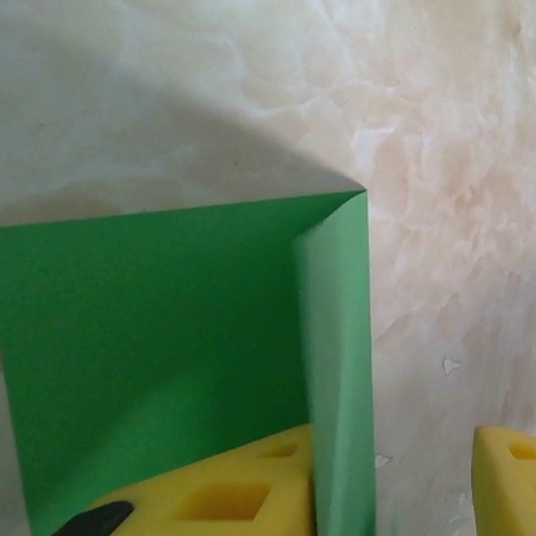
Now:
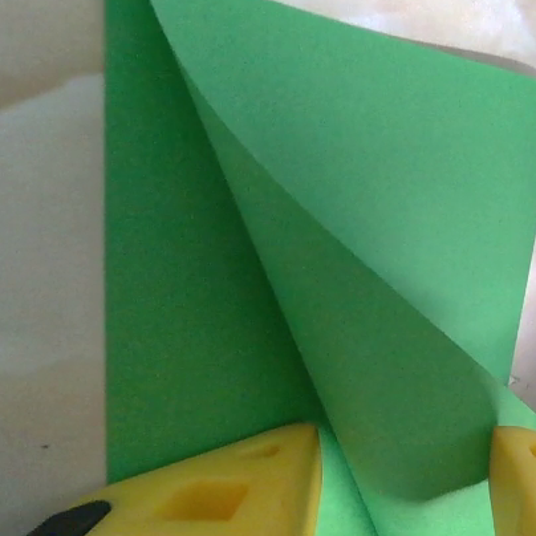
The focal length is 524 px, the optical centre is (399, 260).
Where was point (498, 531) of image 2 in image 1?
moved
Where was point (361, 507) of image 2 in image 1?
out of view
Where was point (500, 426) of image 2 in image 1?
on the gripper
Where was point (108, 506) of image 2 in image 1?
on the gripper
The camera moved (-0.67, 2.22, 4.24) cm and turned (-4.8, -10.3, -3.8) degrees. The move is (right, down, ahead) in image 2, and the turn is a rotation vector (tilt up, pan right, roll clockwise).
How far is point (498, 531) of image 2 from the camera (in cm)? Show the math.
In image 1: it moved, so can't triangulate
Depth by eye ≈ 8.7 cm
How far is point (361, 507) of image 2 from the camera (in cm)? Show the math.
In image 1: out of view, so can't triangulate
Depth by eye ≈ 10.6 cm
